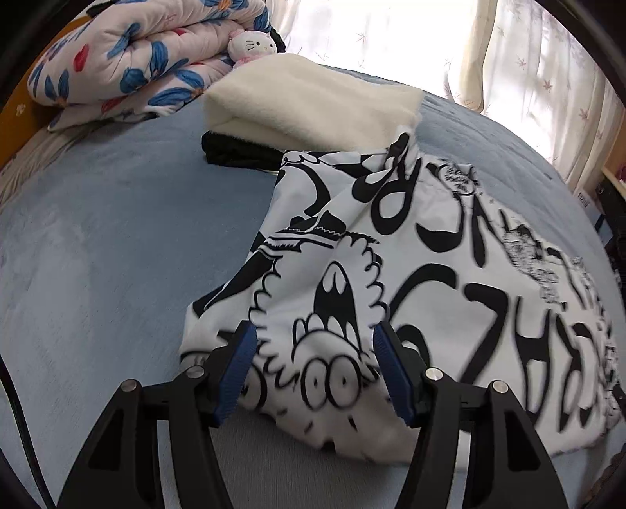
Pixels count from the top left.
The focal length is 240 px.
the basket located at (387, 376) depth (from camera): can't see any basket
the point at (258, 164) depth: 252 millimetres
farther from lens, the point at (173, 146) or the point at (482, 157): the point at (482, 157)
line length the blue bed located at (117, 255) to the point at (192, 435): 182 millimetres
